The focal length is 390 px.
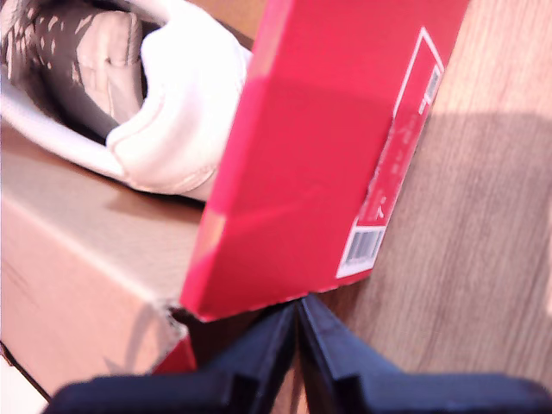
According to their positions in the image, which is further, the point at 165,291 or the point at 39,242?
the point at 39,242

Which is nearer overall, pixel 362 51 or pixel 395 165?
pixel 362 51

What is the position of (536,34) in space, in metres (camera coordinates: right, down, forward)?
(0.094, -0.068, 0.146)

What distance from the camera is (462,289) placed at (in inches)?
6.17

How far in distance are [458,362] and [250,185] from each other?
0.407ft

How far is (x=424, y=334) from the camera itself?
0.536ft

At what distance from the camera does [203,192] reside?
0.15m

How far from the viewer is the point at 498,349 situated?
0.15 meters

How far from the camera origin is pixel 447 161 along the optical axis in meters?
0.16

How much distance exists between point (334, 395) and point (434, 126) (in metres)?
0.13

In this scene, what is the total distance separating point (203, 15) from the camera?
0.16 metres

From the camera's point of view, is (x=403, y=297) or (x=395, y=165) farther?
(x=403, y=297)

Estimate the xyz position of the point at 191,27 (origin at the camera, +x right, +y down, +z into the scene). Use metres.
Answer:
(-0.036, -0.072, 0.149)

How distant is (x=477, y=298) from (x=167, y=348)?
0.395 feet

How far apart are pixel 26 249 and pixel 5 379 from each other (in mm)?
224

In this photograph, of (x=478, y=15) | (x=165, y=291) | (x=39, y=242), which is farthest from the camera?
(x=478, y=15)

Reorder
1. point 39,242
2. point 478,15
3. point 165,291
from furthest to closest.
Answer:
point 478,15 > point 39,242 > point 165,291

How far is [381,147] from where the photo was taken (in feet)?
0.41

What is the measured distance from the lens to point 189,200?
0.17 m

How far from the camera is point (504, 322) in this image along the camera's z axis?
14.9cm

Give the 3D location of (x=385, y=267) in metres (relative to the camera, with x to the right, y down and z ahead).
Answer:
(0.044, 0.023, 0.173)

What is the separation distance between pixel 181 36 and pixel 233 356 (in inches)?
4.60

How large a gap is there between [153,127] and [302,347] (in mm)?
86
